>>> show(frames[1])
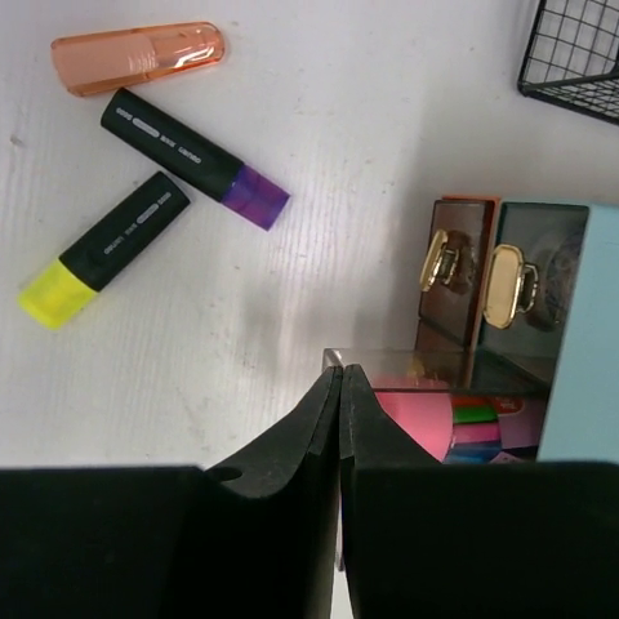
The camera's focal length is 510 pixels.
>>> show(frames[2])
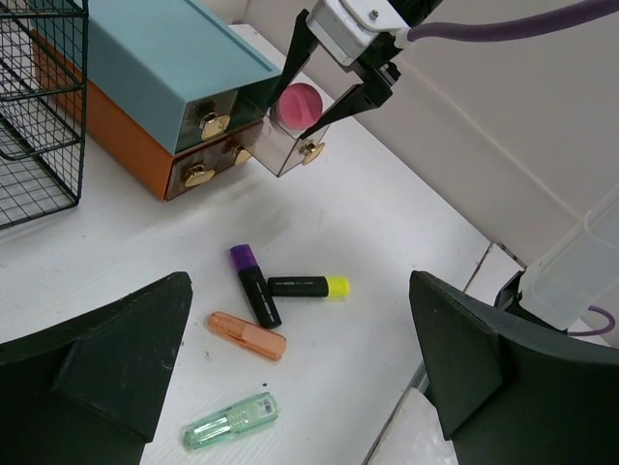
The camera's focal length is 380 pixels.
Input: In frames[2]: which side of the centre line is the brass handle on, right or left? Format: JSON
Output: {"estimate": "left"}
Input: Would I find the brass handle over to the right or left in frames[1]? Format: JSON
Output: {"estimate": "right"}
